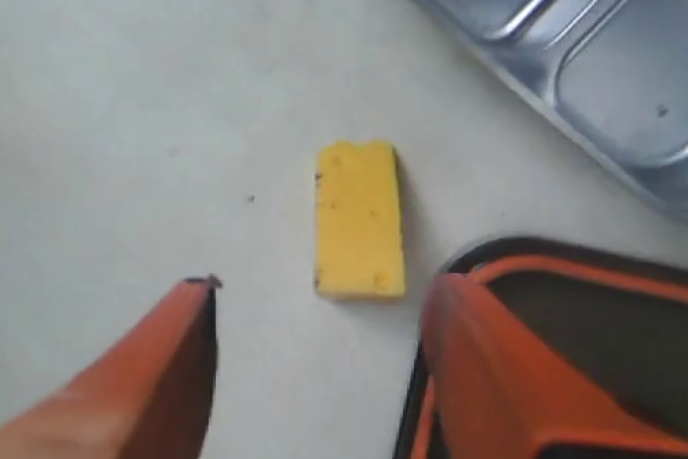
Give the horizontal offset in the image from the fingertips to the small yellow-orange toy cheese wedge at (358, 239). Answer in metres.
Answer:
right 0.012 m
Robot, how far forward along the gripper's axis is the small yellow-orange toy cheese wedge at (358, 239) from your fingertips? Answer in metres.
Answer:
0.125 m
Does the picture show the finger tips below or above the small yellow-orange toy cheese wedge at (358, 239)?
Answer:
below
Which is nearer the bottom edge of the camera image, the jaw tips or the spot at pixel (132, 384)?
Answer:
the spot at pixel (132, 384)
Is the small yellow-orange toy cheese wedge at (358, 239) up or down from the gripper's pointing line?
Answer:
down
